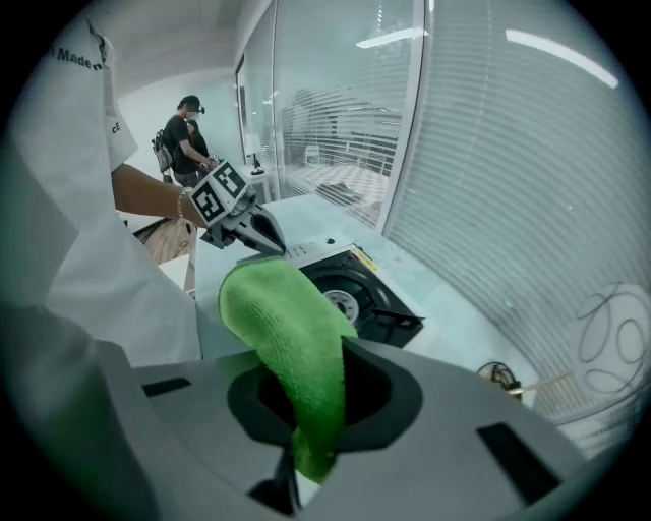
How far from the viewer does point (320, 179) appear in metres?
0.770

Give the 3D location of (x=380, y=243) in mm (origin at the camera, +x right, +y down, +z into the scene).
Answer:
(180, -54, 499)

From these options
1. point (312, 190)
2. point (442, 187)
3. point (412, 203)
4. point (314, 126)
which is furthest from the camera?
point (312, 190)

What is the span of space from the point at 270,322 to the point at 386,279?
0.251m

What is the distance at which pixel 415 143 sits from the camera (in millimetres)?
332

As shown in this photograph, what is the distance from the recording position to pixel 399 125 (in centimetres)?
33.3

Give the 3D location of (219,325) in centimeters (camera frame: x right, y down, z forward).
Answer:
(-22.6, 13.7, 27.0)

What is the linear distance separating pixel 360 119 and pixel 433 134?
0.902 feet

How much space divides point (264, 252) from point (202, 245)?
13.98 inches

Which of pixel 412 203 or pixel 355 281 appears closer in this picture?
pixel 355 281

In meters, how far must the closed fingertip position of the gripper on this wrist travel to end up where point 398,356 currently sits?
0.059

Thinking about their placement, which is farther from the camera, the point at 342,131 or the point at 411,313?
the point at 342,131

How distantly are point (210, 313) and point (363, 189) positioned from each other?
2.067 ft

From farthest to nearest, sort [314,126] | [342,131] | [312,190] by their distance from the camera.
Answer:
[312,190] → [314,126] → [342,131]

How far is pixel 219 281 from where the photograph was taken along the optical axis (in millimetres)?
351

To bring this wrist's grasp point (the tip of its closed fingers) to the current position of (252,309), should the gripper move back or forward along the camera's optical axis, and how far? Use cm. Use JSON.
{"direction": "back", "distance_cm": 3.1}

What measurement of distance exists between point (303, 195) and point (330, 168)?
195 mm

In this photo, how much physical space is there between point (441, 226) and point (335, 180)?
0.510 metres

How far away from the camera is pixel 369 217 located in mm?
584

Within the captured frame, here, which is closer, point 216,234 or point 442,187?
point 216,234

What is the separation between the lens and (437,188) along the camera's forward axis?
1.110ft

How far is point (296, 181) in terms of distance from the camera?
100.7 centimetres

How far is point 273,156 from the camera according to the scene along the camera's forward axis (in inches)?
42.96

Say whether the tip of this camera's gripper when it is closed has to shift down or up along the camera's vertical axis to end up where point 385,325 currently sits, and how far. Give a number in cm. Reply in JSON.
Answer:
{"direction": "down", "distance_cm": 4.5}

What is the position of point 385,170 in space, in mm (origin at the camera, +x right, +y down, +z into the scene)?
(190, -294, 449)

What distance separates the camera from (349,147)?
0.529 m

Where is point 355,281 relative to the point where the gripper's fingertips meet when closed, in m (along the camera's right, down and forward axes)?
(0.058, -0.014, 0.165)
